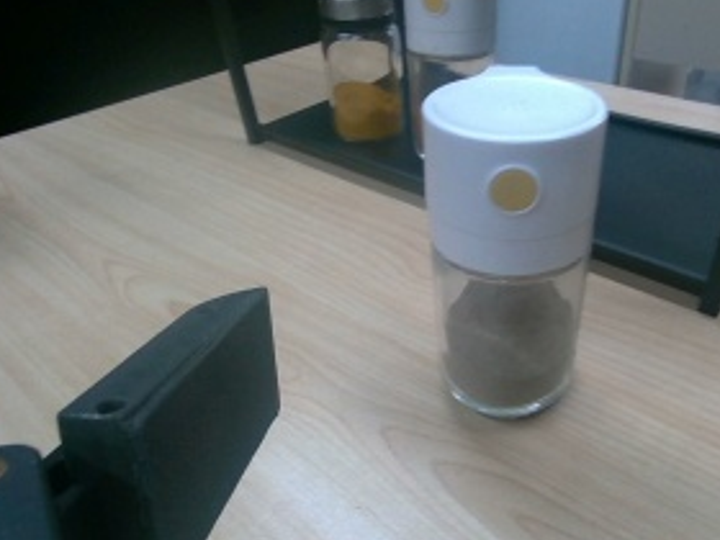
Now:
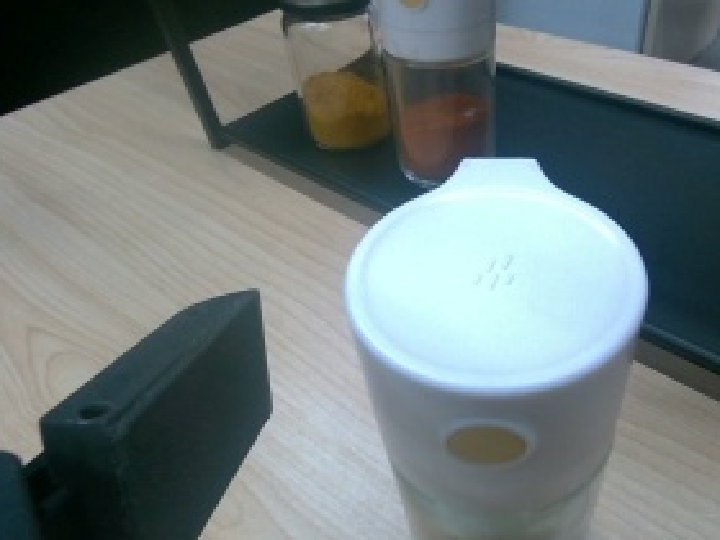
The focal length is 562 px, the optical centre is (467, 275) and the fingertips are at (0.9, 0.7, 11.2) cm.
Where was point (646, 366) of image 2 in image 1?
[616, 281]
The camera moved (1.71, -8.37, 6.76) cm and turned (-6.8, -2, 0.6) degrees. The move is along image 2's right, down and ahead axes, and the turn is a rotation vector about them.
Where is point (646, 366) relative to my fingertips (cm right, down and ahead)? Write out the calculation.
Same point in image 1: (616, 281)
Lens distortion: small
Corrected for the turn = (616, 281) rotated by (6.8, 2, -0.6) degrees = (638, 212)
Shift in y = 212 - 366 = -154 px
Pixels from centre = 212 - 275 = -63 px
Depth = (focal length · move down - pixels from centre · move ahead) / shift = (562 · (-8.37) - (-63) · 6.76) / (-154) = (-4703.94 - (-425.88)) / (-154) = -4278.06 / (-154) = 27.8 cm
Right of the camera = (x - centre x) · depth / focal length = (646 - 467) · 27.8 / 562 = 8.9 cm
Down from the camera = (y - centre y) · depth / focal length = (366 - 275) · 27.8 / 562 = 4.5 cm
From the fingertips = (right, down, depth) - fingertips = (8.9, 4.5, 27.8) - (0.9, 0.7, 11.2) = (8.0, 3.8, 16.6) cm
Between the fingers? no
